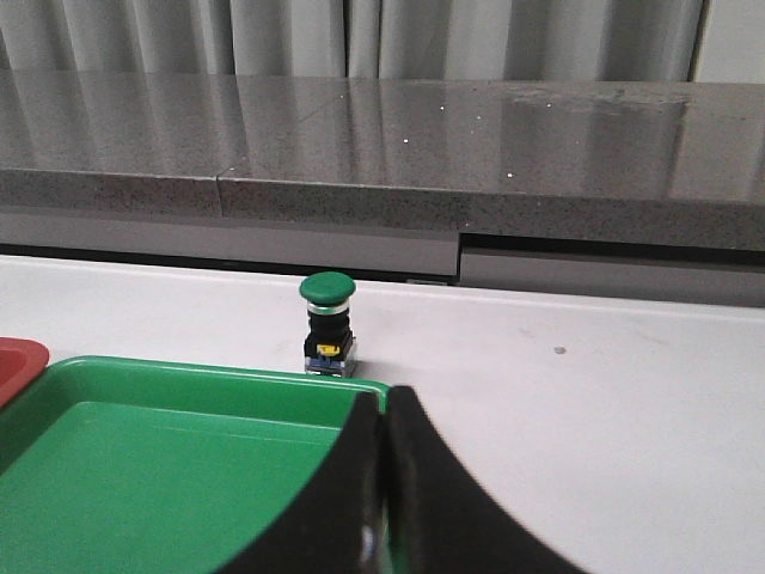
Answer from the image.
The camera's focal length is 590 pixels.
I want to know the distance between the gripper fingertips and the green button. Give it in centimetres. Reply in plain English.
Answer: Straight-line range from the fingertips to the green button: 28.4 cm.
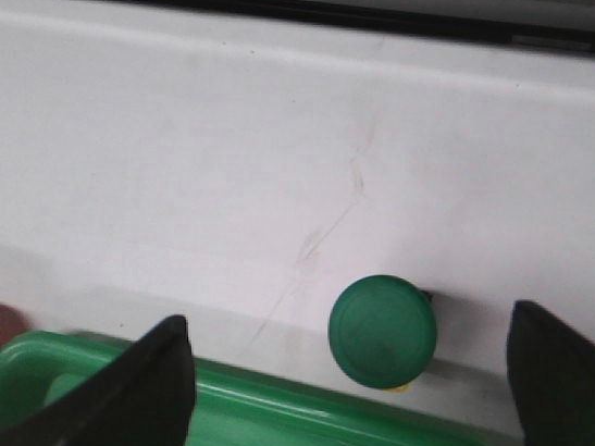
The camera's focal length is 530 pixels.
I want to know the distance between the gripper fingertips and the green button. Give it in centimetres. Reply in plain English.
Answer: Straight-line range from the fingertips to the green button: 7.3 cm.
